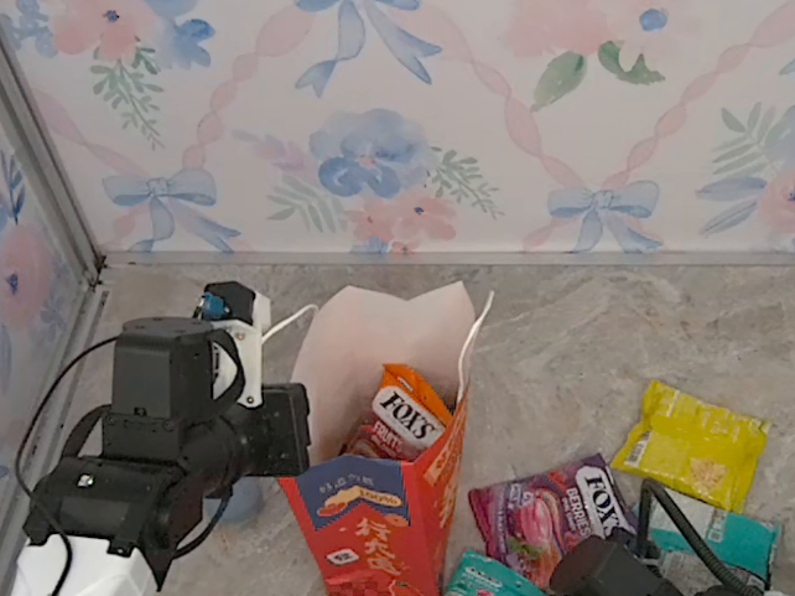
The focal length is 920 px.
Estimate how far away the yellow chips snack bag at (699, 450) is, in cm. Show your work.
Endpoints: (639, 427), (759, 472)
True size: about 13.9 cm
Apparent size = sqrt((759 - 639)^2 + (472 - 427)^2) = 128 px
Distance = focal length * true size / apparent size = 920 * 13.9 / 128 = 99.9 cm
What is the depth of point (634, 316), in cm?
117.9
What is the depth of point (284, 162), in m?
1.156
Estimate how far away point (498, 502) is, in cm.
97.9
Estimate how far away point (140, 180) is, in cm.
117.6
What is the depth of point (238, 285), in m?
0.689
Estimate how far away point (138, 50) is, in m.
1.032
